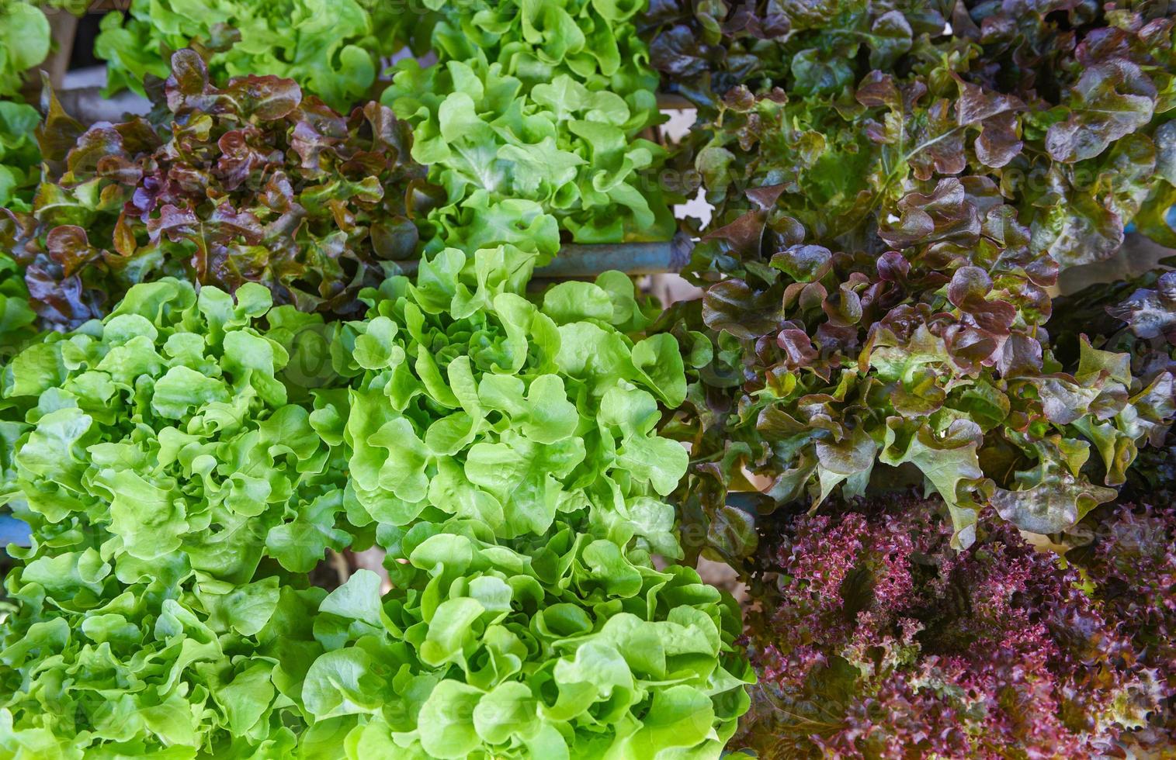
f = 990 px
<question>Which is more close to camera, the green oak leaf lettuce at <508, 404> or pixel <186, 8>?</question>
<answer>green oak leaf lettuce at <508, 404></answer>
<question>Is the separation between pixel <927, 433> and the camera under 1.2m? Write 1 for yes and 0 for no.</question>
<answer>1</answer>
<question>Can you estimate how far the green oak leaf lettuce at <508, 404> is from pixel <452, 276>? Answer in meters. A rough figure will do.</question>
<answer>0.11</answer>
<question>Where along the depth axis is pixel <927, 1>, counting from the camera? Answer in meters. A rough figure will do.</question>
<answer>0.71</answer>
